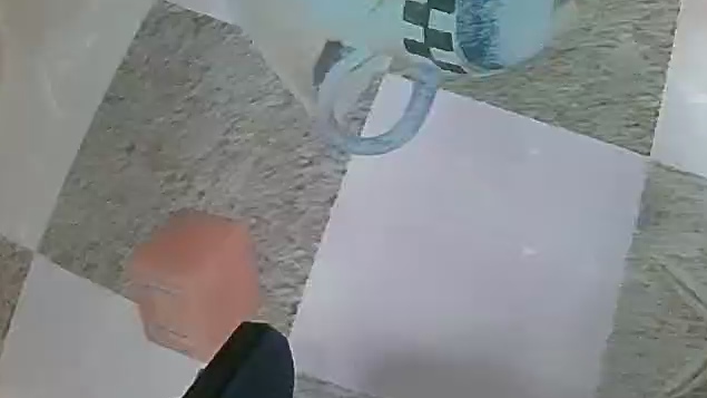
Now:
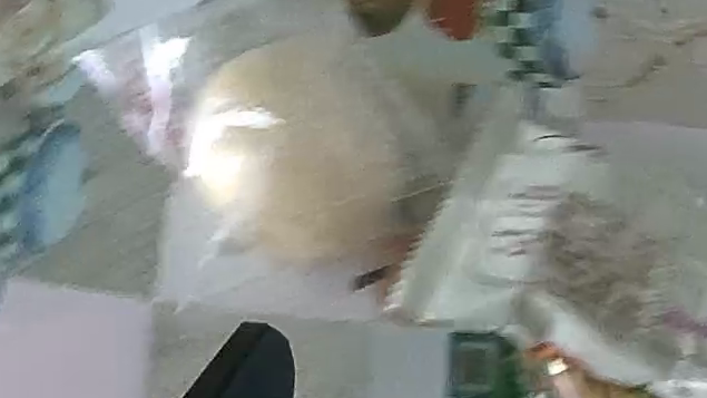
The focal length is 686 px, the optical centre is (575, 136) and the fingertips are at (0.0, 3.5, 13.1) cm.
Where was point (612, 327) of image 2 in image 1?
out of view
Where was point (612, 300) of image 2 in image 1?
out of view
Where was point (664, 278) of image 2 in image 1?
out of view
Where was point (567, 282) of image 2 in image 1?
out of view
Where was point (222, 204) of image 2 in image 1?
out of view
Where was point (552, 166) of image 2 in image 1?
out of view
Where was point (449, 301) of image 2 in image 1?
out of view
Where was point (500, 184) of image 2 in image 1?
out of view
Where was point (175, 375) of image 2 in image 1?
[661, 247]
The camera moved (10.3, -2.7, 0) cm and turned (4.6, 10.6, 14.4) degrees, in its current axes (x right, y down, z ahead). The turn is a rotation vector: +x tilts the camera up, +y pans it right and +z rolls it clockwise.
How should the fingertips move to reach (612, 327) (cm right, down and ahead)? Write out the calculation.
Match in image 1: out of view, so can't triangulate
Estimated depth ≈ 14.5 cm
Right of the camera = (x - centre x) * depth / focal length = (612 - 575) * 14.5 / 686 = 0.8 cm
Down from the camera = (y - centre y) * depth / focal length = (327 - 136) * 14.5 / 686 = 4.0 cm
From the fingertips = (right, down, depth) - fingertips = (0.8, 4.0, 14.5) - (0.0, 3.5, 13.1) = (0.8, 0.5, 1.4) cm
Between the fingers? maybe
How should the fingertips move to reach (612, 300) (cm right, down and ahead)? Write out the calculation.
Match in image 1: out of view, so can't triangulate
Estimated depth ≈ 14.8 cm
Right of the camera = (x - centre x) * depth / focal length = (612 - 575) * 14.8 / 686 = 0.8 cm
Down from the camera = (y - centre y) * depth / focal length = (300 - 136) * 14.8 / 686 = 3.5 cm
From the fingertips = (right, down, depth) - fingertips = (0.8, 3.5, 14.8) - (0.0, 3.5, 13.1) = (0.8, 0.0, 1.7) cm
Between the fingers? no
